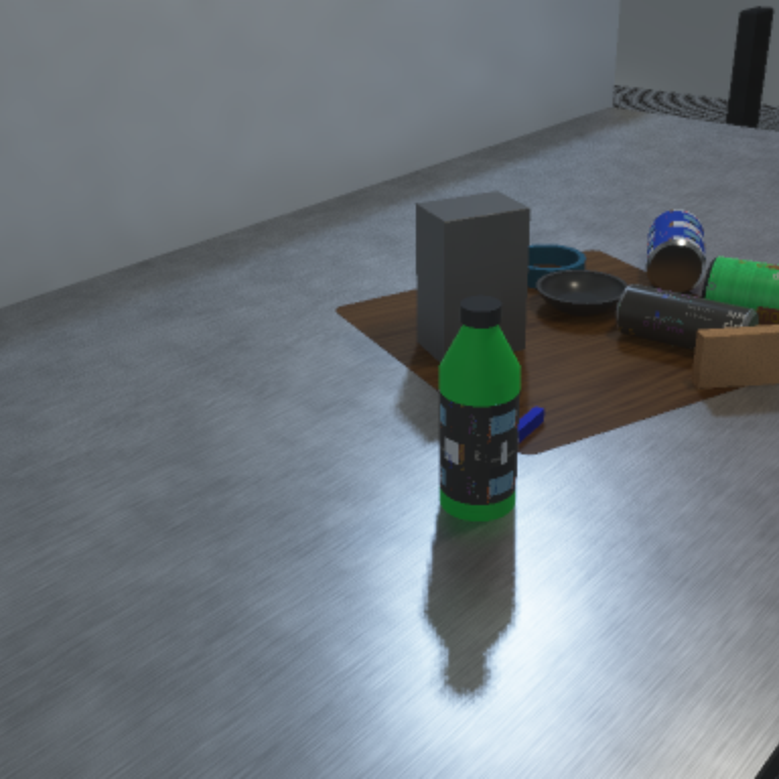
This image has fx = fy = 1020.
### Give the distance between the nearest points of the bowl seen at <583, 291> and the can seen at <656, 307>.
~0.015 m

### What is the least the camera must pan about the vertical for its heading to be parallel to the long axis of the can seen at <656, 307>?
~54 deg

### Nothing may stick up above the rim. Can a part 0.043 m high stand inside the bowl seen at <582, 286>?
No

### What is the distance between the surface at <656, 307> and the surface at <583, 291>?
~0.149 m

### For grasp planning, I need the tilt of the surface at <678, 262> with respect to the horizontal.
~90 deg

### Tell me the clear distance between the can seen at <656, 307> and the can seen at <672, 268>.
~0.087 m

